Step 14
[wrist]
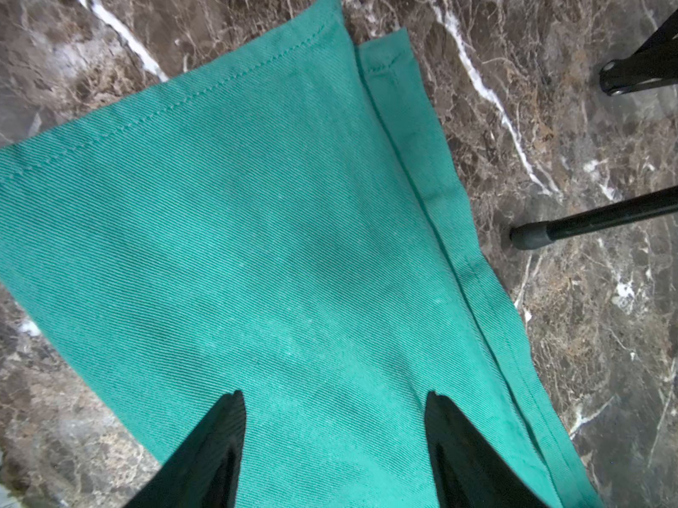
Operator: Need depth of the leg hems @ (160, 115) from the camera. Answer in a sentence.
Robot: It's about 150mm away.
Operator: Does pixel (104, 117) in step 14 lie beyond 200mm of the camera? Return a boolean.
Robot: false
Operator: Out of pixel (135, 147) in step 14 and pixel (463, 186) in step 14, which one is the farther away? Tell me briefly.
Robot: Looks like pixel (463, 186) in step 14.
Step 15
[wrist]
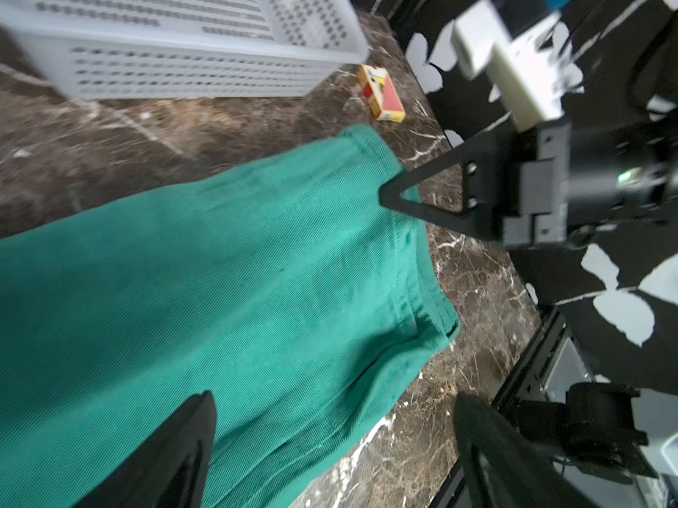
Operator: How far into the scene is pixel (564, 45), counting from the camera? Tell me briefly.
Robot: 490mm or so.
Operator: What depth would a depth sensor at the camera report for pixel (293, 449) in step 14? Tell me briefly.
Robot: Looks like 172mm.
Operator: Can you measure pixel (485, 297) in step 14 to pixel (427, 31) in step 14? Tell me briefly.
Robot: About 177mm.
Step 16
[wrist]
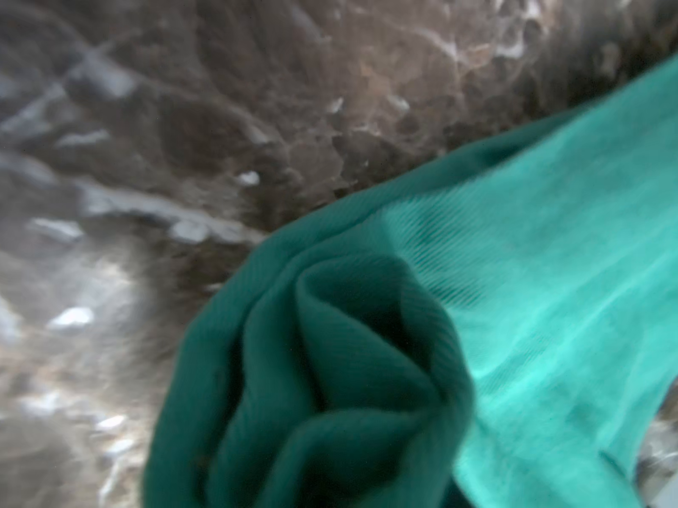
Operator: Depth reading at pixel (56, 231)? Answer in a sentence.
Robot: It's 68mm away.
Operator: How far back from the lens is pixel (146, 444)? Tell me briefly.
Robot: Looks like 96mm.
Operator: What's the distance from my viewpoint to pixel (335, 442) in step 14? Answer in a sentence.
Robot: I'd estimate 176mm.
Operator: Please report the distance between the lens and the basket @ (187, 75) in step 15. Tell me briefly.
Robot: Maybe 271mm.
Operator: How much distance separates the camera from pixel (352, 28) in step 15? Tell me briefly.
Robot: About 356mm.
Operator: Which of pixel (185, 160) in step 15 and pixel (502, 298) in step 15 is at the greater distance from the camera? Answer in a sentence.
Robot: Pixel (502, 298) in step 15 is the more distant one.
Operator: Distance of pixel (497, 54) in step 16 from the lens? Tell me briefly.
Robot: Looks like 93mm.
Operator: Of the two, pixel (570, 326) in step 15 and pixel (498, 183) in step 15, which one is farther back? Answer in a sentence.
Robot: Pixel (570, 326) in step 15 is more distant.
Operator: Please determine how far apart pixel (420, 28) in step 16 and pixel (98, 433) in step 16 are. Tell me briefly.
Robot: Just about 150mm.
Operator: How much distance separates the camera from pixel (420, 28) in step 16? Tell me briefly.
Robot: Maybe 82mm.
